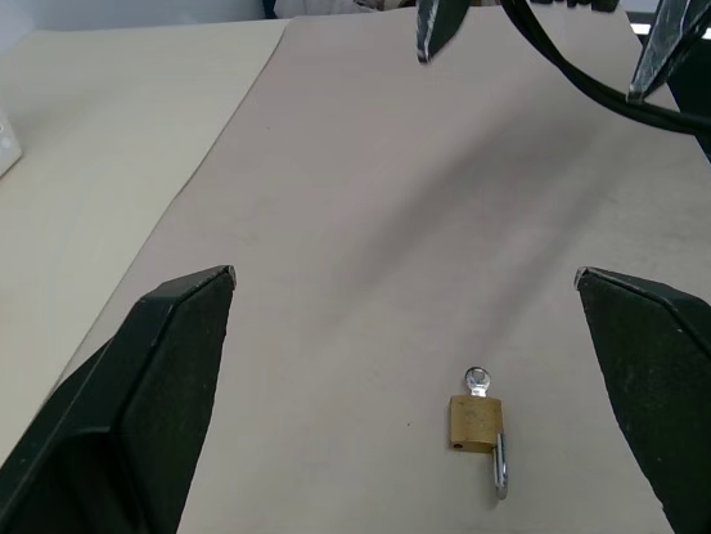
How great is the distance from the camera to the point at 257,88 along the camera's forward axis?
515 millimetres

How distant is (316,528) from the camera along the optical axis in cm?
20.6

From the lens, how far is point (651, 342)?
0.257ft

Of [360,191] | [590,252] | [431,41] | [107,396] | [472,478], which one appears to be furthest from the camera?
[360,191]

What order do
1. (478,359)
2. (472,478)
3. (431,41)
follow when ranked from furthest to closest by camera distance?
(478,359), (472,478), (431,41)

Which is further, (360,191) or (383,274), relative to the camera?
(360,191)

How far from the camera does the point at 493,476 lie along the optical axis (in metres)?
0.21

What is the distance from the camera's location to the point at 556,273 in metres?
0.29

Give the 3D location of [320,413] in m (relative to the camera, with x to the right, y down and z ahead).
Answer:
(-0.017, 0.070, 0.243)

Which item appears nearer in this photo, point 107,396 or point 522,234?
point 107,396

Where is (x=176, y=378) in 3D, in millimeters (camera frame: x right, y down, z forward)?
(-26, 16, 73)

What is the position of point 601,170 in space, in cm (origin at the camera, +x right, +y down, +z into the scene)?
(17.1, -6.7, 34.7)

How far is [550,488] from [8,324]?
32.5 cm

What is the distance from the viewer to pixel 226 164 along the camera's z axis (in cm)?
42.0

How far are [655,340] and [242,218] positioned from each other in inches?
12.48

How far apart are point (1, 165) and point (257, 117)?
0.22 m

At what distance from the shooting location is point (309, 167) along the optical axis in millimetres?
398

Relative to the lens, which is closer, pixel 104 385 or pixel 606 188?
pixel 104 385

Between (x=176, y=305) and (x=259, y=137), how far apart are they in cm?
39.2

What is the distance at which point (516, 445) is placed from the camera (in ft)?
0.72

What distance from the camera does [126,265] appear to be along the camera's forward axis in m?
0.35

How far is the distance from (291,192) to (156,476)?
0.32m

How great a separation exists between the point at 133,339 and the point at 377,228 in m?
0.27
